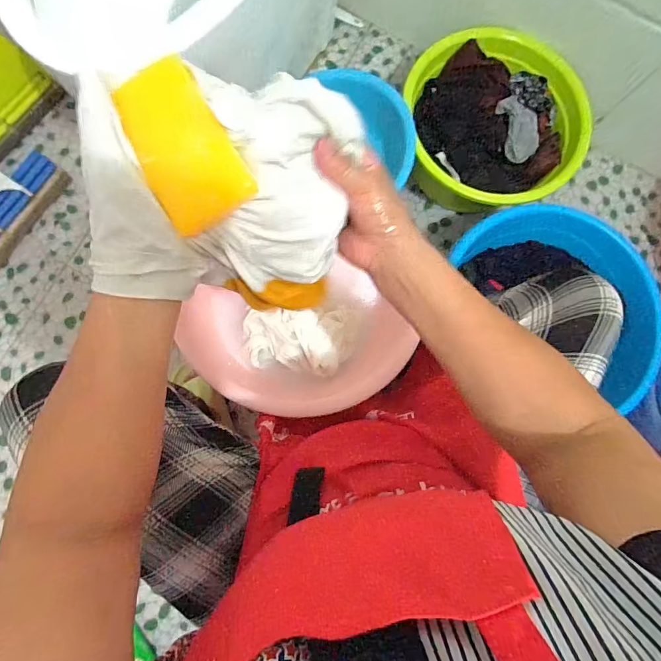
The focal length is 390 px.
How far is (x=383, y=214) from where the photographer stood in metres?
0.327

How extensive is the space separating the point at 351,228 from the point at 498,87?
2.532 feet

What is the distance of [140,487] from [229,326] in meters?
0.424

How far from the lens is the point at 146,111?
0.262m

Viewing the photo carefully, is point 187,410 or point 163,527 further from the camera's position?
point 187,410

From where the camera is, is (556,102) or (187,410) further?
(556,102)

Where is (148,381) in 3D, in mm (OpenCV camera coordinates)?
(-143, 40, 301)

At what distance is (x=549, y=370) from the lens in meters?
0.320

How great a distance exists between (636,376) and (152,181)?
87.8 cm

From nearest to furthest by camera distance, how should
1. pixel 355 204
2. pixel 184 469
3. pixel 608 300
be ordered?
pixel 355 204 → pixel 184 469 → pixel 608 300

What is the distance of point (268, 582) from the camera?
9.94 inches

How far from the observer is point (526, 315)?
47.5 cm

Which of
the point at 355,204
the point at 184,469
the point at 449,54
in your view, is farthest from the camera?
the point at 449,54

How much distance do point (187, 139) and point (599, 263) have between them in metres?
0.802

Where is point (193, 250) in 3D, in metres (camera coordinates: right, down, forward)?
(-0.107, -0.061, 0.302)

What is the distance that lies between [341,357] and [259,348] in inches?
5.66

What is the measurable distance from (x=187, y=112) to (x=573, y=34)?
1049 millimetres

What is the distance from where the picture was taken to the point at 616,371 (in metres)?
0.769

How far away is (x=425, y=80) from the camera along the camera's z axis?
875 millimetres

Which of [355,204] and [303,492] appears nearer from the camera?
[355,204]

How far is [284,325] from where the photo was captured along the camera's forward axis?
2.147ft

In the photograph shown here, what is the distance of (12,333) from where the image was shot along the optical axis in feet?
2.715

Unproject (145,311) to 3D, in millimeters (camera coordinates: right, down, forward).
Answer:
(-142, -14, 295)
